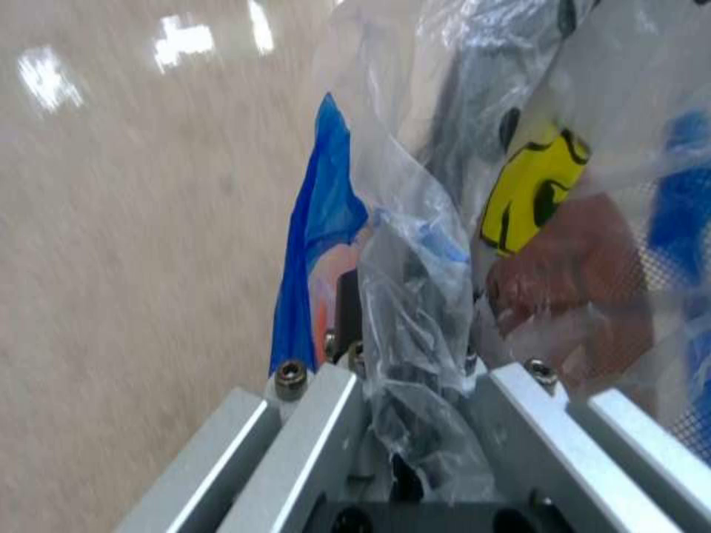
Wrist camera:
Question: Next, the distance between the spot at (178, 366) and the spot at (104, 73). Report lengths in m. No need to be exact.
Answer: 0.24

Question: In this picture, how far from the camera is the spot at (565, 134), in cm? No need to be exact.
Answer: 13

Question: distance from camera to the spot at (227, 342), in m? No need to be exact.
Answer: 0.37

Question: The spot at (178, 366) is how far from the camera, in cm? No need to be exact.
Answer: 35

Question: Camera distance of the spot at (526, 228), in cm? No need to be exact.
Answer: 15

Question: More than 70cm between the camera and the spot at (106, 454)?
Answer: no

